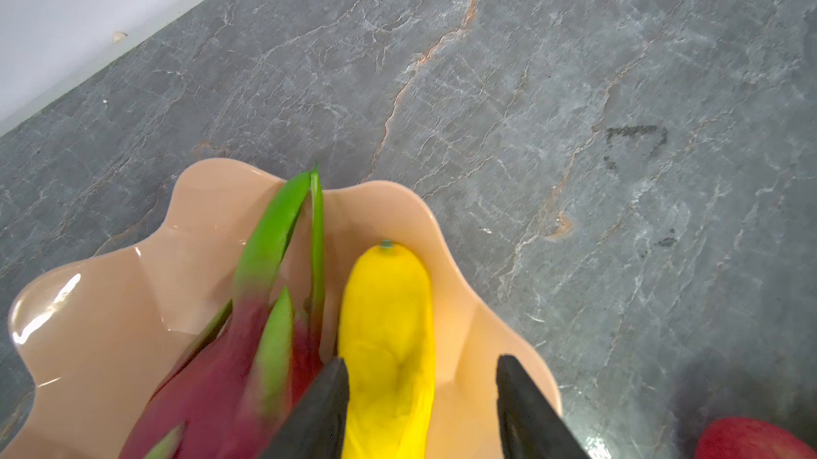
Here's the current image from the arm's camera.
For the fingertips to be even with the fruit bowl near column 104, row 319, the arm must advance 55 millimeters.
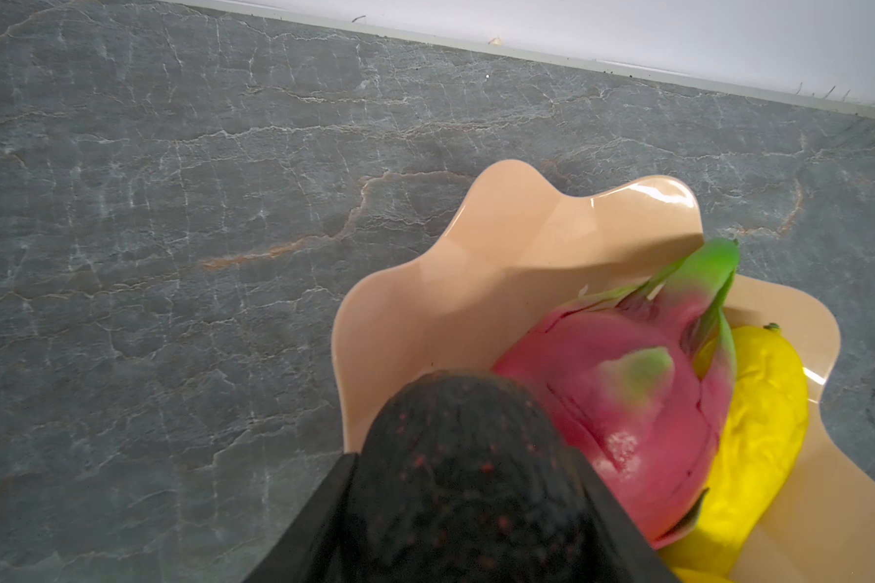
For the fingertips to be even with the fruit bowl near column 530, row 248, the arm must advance 114 millimeters.
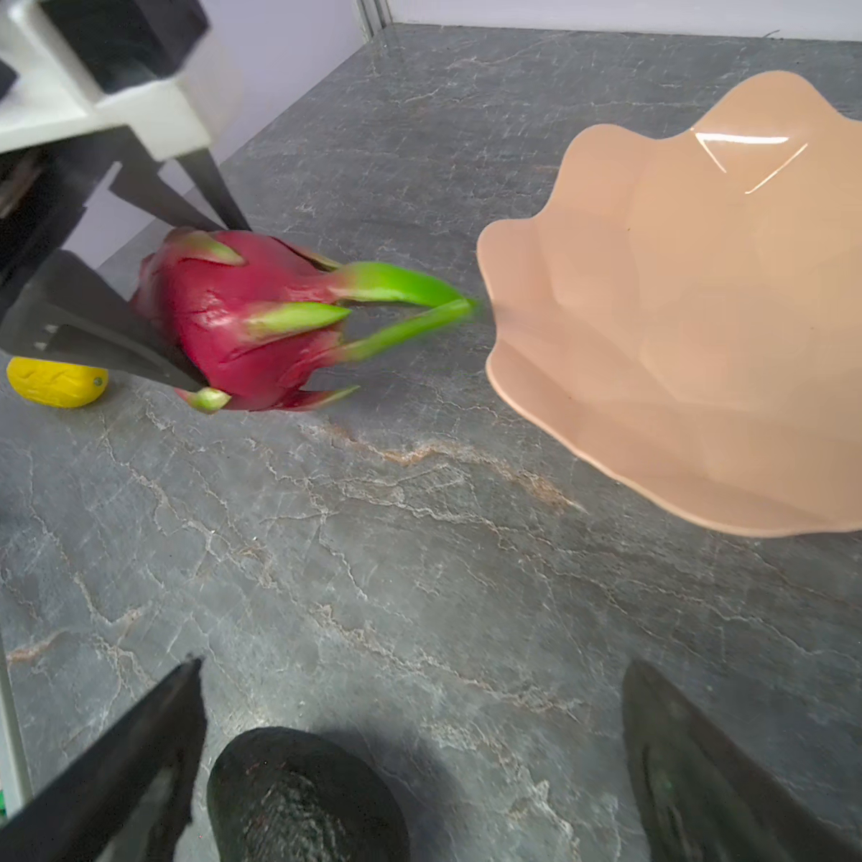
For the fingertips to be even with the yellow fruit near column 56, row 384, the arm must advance 310 millimeters.
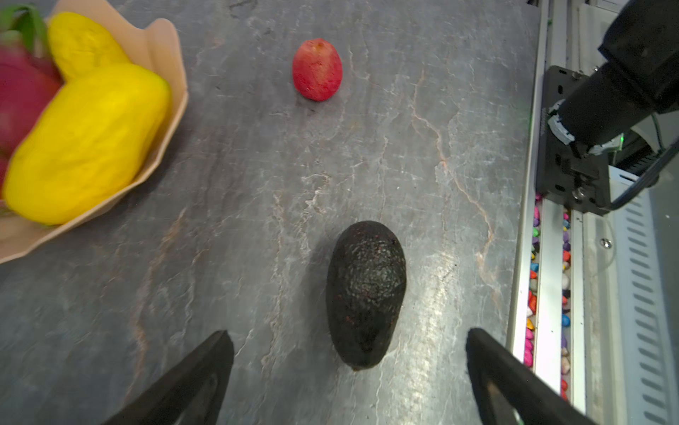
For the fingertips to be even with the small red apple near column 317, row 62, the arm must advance 216 millimeters.
